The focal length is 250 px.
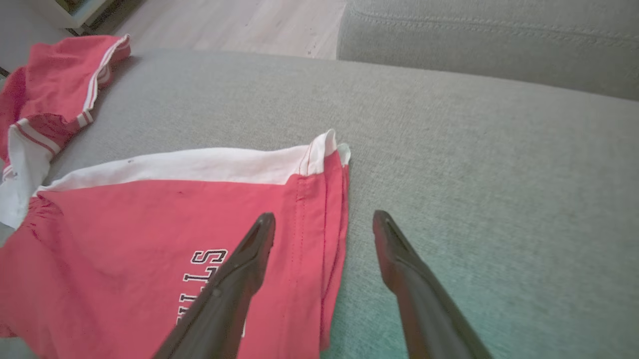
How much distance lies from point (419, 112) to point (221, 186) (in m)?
0.156

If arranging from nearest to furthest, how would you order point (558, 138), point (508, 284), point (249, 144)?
point (508, 284)
point (558, 138)
point (249, 144)

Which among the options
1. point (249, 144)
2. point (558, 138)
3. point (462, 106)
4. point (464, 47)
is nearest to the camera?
point (558, 138)

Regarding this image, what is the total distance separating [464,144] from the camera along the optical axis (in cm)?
15.8

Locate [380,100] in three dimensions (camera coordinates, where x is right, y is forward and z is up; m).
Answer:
(0.049, 0.197, 0.080)

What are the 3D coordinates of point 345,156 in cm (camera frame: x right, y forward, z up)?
(1.8, 17.3, 3.0)

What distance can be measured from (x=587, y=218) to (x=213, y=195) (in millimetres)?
225

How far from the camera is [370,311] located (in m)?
0.128

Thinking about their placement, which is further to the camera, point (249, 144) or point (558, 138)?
point (249, 144)

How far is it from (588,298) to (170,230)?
242 millimetres

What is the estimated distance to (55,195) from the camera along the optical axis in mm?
211

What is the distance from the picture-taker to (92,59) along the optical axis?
1.186 feet

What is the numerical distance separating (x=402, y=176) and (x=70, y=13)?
217.2cm

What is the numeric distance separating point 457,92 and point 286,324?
19.6 centimetres

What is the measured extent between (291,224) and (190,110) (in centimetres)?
19.6

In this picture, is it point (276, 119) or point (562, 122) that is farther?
point (276, 119)

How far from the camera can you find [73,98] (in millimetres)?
329

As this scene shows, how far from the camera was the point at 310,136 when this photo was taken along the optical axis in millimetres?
193

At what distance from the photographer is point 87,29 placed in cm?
146.8

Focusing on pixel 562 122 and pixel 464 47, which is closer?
pixel 562 122

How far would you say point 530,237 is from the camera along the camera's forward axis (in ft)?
0.407

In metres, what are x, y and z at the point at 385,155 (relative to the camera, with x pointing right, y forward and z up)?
(0.045, 0.168, 0.030)

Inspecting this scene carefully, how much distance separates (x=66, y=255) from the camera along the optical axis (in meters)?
0.179
